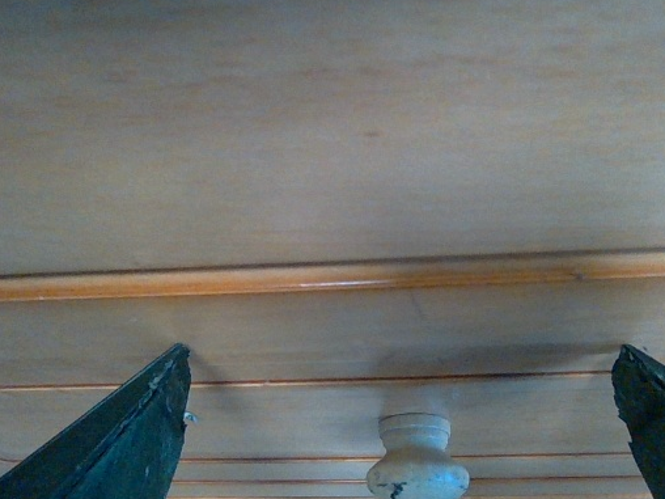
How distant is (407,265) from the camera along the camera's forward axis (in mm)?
75

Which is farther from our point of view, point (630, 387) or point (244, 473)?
point (244, 473)

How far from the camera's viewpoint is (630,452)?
3.47 inches

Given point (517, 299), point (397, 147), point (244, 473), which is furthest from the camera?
point (244, 473)

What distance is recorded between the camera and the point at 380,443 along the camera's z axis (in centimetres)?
14.6

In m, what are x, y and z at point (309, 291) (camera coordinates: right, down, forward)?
(-0.003, 0.006, 0.081)

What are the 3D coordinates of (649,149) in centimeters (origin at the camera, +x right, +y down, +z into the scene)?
(3.7, -1.2, 5.9)

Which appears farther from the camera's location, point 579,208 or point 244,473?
point 244,473

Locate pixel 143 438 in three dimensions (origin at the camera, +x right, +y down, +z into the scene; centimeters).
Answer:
(-2.8, 2.8, 7.9)

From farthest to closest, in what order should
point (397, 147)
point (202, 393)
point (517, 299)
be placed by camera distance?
1. point (202, 393)
2. point (517, 299)
3. point (397, 147)

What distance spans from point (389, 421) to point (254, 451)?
50 millimetres

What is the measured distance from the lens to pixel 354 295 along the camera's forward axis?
8.0 centimetres

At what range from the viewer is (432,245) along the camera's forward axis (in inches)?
2.81

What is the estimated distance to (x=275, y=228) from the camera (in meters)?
0.071

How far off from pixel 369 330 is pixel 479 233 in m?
0.029

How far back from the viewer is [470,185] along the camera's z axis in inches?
2.51

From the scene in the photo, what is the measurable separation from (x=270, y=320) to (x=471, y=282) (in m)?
0.034

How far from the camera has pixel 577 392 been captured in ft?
0.367

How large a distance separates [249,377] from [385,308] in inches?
1.65

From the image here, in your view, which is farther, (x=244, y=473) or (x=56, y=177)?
(x=244, y=473)

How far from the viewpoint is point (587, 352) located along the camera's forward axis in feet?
0.318
